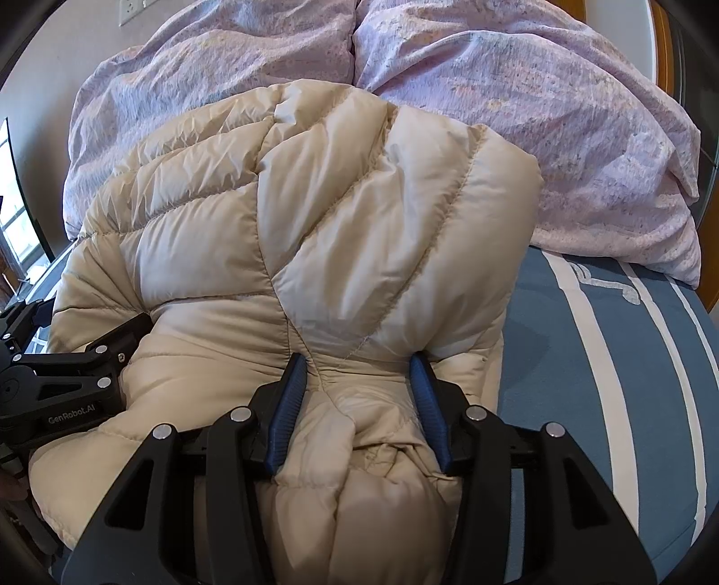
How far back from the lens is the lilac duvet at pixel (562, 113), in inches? It's 6.2 in away.
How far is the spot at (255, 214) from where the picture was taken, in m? Around 0.103 m.
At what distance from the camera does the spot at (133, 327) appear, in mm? Depth: 116 mm.
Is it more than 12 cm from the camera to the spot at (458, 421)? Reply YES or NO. NO
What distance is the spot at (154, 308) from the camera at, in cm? Around 12.3 cm.
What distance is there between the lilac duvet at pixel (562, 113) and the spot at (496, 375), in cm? Around 23.6 cm.
